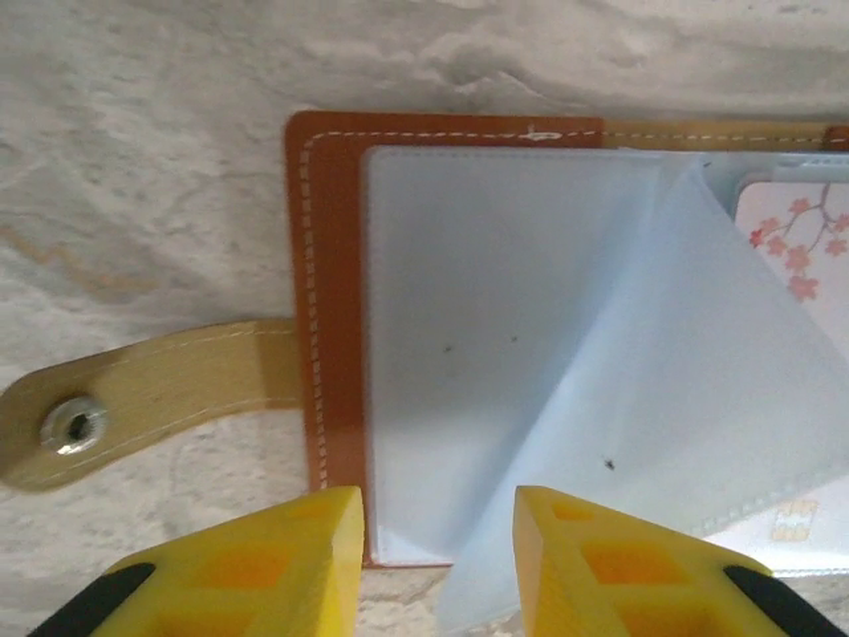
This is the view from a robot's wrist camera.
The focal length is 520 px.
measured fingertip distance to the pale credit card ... 88 millimeters
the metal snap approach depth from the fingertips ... 27 millimeters
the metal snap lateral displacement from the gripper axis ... left 84 millimeters
